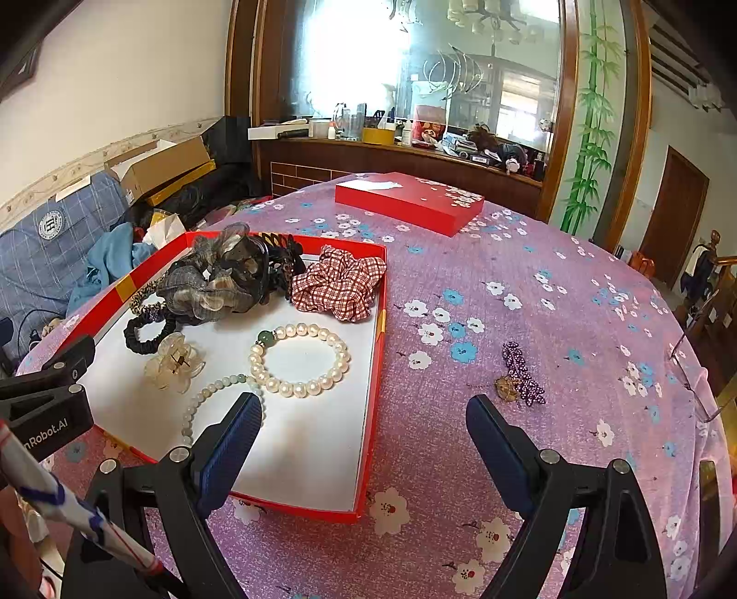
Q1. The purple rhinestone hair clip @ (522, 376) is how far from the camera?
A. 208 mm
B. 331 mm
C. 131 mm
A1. A

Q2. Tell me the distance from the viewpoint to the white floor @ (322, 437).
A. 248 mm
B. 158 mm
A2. B

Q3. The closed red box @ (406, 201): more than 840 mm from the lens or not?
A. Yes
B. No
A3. B

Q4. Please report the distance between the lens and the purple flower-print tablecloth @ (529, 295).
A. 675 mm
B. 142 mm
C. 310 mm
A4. C

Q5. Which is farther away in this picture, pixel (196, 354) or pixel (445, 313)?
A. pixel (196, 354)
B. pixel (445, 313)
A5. B

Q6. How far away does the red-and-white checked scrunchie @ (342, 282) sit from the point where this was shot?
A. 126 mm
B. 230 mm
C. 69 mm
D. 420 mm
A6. B

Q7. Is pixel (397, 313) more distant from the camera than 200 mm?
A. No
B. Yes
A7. B

